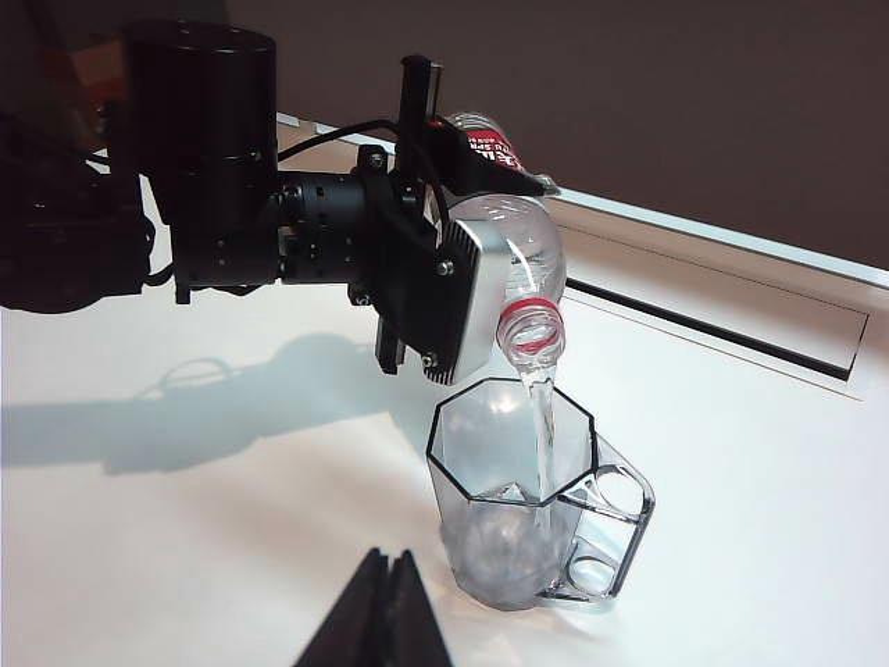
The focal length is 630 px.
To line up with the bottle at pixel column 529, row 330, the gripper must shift right.
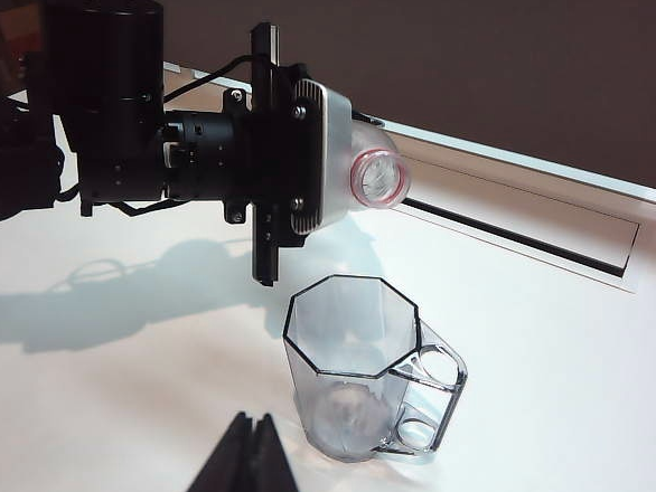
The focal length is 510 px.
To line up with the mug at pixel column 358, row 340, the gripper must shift right.
